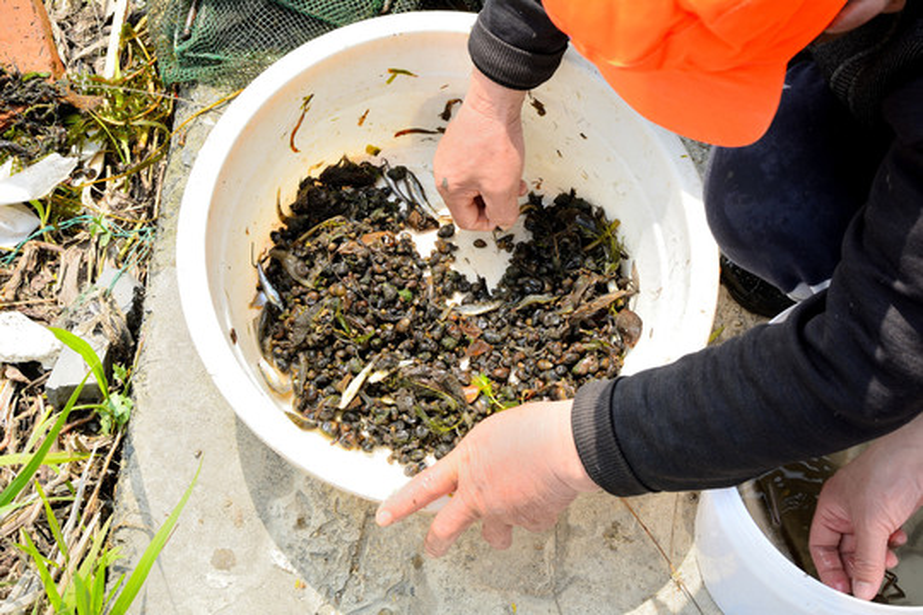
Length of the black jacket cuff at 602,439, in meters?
0.094
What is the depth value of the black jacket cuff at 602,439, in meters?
0.992
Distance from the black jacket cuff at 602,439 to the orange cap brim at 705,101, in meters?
0.279
